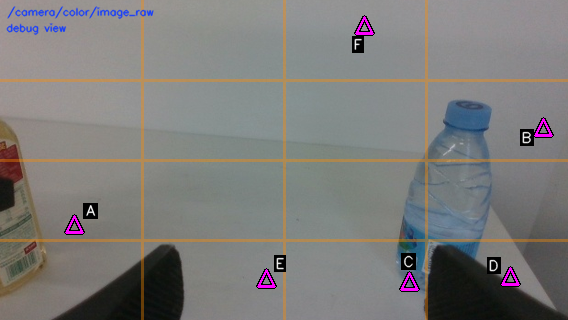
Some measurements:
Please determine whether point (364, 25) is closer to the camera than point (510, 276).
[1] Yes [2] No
2
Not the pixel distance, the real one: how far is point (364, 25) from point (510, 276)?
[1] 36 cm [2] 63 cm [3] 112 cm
1
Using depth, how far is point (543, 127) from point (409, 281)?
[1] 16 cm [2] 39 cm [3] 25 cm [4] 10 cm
2
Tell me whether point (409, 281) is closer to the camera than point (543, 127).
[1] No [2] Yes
2
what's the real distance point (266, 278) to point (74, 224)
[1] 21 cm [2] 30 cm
1
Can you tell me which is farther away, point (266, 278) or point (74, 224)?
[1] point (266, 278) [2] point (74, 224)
2
